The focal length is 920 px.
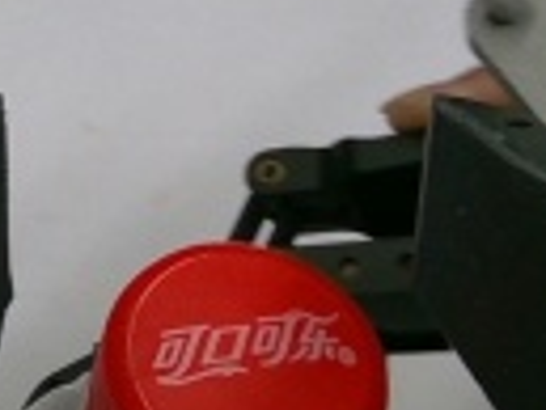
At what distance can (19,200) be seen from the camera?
0.336m

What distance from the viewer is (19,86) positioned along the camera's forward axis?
0.369 meters

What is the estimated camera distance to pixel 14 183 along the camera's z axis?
34.1 cm

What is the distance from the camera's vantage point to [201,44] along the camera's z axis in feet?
1.355

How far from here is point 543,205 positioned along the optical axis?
0.090 meters

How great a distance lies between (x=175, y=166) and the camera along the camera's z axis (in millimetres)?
368

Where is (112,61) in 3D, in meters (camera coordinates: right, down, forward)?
(-0.071, -0.063, 0.392)

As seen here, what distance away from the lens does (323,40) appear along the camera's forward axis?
438 millimetres

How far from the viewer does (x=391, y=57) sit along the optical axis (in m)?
0.445

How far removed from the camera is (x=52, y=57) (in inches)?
15.08
